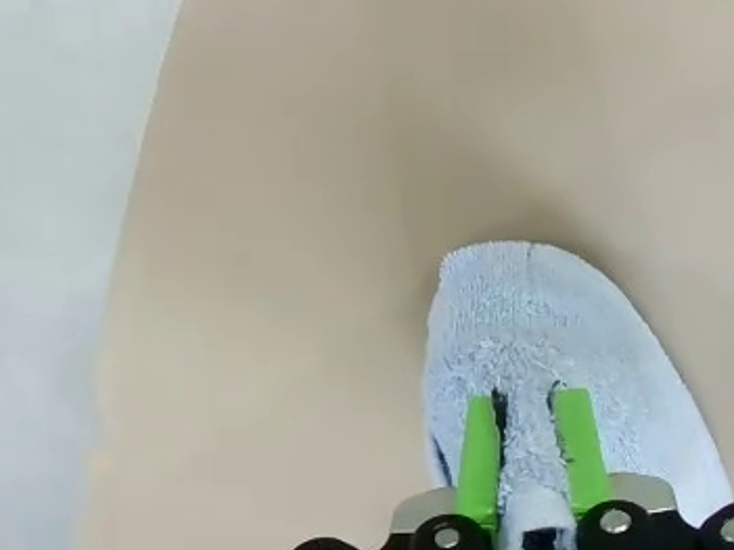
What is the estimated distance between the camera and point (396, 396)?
1.091 feet

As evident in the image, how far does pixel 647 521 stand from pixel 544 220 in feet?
0.649

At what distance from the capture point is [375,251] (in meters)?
0.308

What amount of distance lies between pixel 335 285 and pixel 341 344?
0.090ft

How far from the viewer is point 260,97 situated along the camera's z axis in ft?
0.960

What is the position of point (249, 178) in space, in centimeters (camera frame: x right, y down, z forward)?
(-4.8, -3.9, 30.7)

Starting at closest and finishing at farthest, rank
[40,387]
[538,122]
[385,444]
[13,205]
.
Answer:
1. [538,122]
2. [385,444]
3. [13,205]
4. [40,387]

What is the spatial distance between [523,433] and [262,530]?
271 mm

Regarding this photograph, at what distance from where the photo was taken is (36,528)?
5.802ft

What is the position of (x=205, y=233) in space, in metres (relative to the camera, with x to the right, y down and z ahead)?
(-0.069, -0.017, 0.320)

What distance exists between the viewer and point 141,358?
0.353 m

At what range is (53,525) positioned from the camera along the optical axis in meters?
1.748

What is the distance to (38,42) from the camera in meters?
1.253

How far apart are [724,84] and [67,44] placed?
1.241 m

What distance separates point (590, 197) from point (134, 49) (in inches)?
43.95

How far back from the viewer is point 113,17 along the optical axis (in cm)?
120.7

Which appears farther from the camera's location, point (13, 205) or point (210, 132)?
point (13, 205)

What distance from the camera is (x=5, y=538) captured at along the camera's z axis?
71.73 inches

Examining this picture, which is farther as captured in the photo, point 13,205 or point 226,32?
point 13,205

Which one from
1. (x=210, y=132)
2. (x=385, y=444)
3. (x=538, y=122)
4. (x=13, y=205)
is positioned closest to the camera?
(x=538, y=122)

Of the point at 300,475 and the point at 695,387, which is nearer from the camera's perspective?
the point at 695,387

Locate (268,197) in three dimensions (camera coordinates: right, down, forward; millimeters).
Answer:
(-41, -31, 308)

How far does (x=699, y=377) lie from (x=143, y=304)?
9.83 inches
